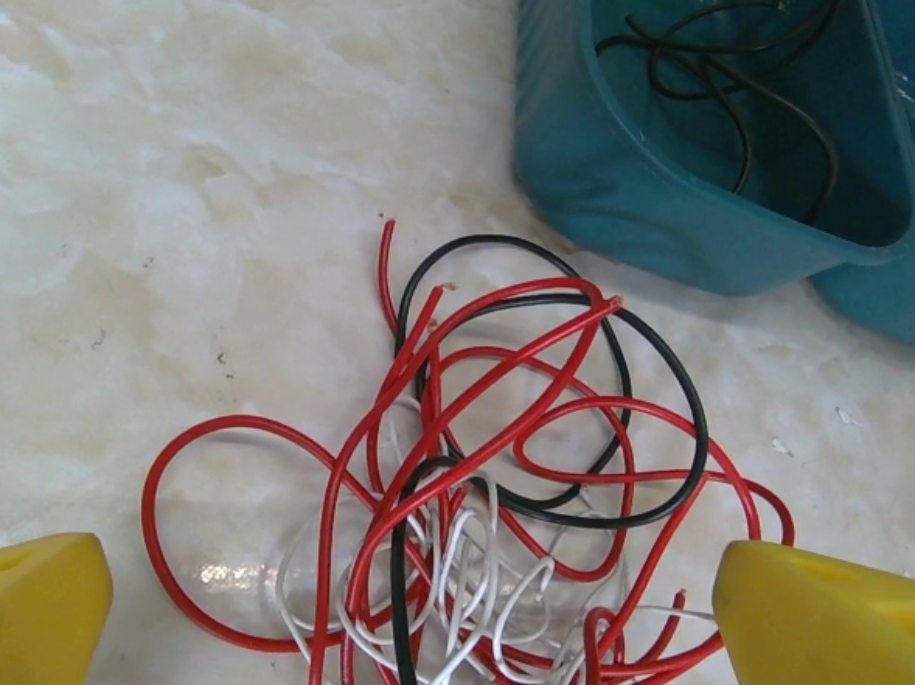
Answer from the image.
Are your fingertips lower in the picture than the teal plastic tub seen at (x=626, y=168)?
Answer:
Yes.
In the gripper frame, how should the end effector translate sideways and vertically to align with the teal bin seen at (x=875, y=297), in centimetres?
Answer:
Right by 21.5 centimetres and down by 3.1 centimetres.
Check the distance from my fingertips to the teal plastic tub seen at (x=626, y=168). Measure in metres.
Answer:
Approx. 0.158 metres.
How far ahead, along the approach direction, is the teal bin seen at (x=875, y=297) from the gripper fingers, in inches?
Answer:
Approx. 7.7 inches.
